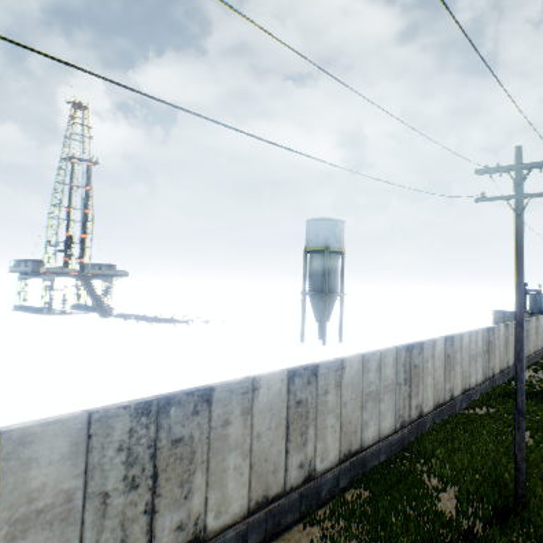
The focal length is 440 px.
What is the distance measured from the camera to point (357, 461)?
43.6 ft

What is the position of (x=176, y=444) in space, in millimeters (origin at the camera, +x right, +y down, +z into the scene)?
(-1703, 3192, 8401)

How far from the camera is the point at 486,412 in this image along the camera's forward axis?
21108 millimetres

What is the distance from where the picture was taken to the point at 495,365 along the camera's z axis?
25.7 metres

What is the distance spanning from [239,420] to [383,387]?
22.1 ft

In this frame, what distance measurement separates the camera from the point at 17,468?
644cm

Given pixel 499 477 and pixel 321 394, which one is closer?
pixel 321 394

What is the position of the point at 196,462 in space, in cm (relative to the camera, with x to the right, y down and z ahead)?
(-139, 368, 877)

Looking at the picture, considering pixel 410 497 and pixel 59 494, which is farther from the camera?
pixel 410 497

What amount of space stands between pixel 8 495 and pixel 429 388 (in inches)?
602

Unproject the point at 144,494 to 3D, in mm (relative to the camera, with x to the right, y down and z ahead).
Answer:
(-2129, 3828, 7933)

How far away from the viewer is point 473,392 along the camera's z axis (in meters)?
22.2

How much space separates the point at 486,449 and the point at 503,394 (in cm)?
998

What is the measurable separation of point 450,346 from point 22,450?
17.6m

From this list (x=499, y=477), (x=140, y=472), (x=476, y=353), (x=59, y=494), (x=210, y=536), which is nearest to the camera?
(x=59, y=494)

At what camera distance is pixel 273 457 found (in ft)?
34.3

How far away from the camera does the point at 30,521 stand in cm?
659

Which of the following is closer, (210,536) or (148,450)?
(148,450)

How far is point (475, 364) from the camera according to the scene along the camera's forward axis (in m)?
22.5

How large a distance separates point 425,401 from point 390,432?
3216mm

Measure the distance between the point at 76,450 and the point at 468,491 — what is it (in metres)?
11.1

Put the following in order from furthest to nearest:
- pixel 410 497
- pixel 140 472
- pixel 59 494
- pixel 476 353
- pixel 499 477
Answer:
pixel 476 353 → pixel 499 477 → pixel 410 497 → pixel 140 472 → pixel 59 494

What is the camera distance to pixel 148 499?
7.99 meters
